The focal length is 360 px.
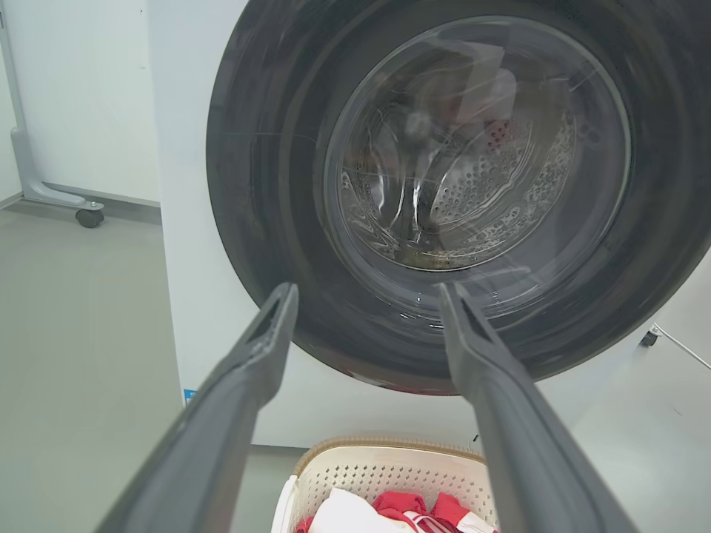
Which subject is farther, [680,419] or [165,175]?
[680,419]

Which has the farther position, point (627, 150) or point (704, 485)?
point (704, 485)

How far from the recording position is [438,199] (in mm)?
414

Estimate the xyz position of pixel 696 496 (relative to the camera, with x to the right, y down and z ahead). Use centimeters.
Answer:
(72.1, 48.5, 67.6)

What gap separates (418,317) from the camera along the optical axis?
0.429 metres

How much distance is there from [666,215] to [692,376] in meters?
1.063

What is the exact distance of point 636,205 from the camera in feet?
1.176

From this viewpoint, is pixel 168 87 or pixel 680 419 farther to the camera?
pixel 680 419

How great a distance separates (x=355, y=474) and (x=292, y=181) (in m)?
0.407

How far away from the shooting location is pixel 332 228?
40.0cm

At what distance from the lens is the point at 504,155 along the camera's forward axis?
15.00 inches

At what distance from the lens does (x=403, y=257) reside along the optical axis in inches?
17.10

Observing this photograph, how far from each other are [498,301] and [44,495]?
0.668 meters

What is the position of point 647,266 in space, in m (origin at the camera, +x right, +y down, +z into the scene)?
(0.322, -0.001, 0.379)

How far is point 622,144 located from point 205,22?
1.282ft

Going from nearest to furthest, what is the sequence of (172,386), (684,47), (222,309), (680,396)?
(684,47)
(222,309)
(172,386)
(680,396)

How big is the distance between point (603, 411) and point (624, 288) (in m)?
0.630

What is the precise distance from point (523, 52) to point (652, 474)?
2.931 ft

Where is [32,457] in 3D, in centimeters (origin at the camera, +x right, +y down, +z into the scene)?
(-48.0, 28.4, 51.2)

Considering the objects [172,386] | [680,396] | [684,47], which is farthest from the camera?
[680,396]

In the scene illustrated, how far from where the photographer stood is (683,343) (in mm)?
1165

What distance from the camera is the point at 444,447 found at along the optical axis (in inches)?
19.07

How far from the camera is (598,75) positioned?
1.003 ft
